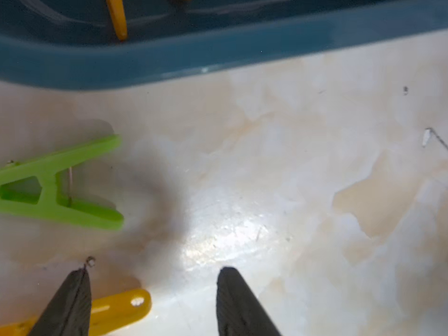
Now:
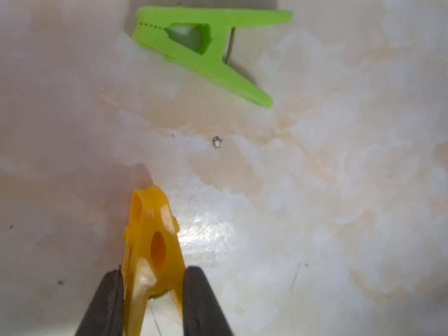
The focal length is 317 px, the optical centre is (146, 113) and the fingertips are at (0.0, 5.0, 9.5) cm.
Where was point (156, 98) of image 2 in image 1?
[19, 242]
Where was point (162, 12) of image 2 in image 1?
out of view
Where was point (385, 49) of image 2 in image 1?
[244, 123]
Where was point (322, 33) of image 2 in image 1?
[169, 133]
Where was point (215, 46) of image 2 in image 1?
[47, 192]
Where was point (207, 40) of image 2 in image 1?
[40, 189]
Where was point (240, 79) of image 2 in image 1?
[79, 212]
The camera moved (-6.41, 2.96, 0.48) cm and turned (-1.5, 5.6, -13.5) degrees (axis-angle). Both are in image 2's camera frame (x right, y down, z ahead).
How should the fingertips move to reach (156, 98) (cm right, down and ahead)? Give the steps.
Same point in image 1: (19, 242)
Lens distortion: small
Without the rotation = (19, 242) rotated by (1.5, -5.6, 13.5) degrees = (-44, 201)
Shift in x = -44 - 156 = -200 px
Pixels from centre = -44 - 146 = -190 px
Depth = (focal length * move right - pixels from centre * move ahead) / shift = (317 * (-6.41) - (-190) * 0.48) / (-200) = (-2031.97 - (-91.2)) / (-200) = -1940.77 / (-200) = 9.7 cm
Right of the camera = (x - centre x) * depth / focal length = (156 - 146) * 9.7 / 317 = 0.3 cm
Down from the camera = (y - centre y) * depth / focal length = (98 - 113) * 9.7 / 317 = -0.5 cm
Offset = (right, down, depth) - fingertips = (0.3, -0.5, 9.7) - (0.0, 5.0, 9.5) = (0.3, -5.5, 0.2) cm
Between the fingers? no
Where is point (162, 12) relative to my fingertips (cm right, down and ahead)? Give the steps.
Same point in image 1: out of view, so can't triangulate
Depth by eye ≈ 8.7 cm
Right of the camera ≈ 0.4 cm
Down from the camera ≈ -2.6 cm
Offset = (right, down, depth) - fingertips = (0.4, -2.6, 8.7) - (0.0, 5.0, 9.5) = (0.4, -7.6, -0.8) cm
Between the fingers? no
